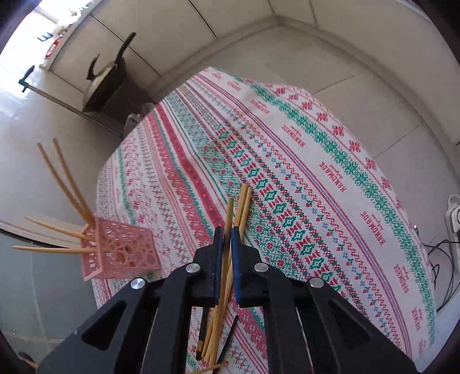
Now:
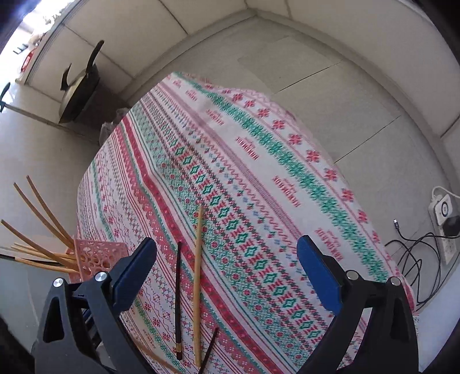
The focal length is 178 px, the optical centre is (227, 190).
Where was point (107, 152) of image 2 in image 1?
[137, 138]
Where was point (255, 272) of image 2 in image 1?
[301, 257]
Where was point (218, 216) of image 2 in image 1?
[264, 199]
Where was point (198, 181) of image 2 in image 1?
[243, 164]
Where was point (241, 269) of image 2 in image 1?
[287, 255]
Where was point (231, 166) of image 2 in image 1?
[278, 151]
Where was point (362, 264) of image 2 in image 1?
[401, 248]
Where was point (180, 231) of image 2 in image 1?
[220, 215]
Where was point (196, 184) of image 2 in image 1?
[241, 167]
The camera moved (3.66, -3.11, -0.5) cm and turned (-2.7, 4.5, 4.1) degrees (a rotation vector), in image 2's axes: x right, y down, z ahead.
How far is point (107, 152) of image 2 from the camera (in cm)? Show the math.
Match in image 1: (137, 138)
Lens distortion: too large to triangulate
Estimated depth ≈ 33.8 cm
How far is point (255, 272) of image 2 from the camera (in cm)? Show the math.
Match in image 1: (301, 257)
Lens distortion: too large to triangulate
Estimated depth ≈ 17.1 cm
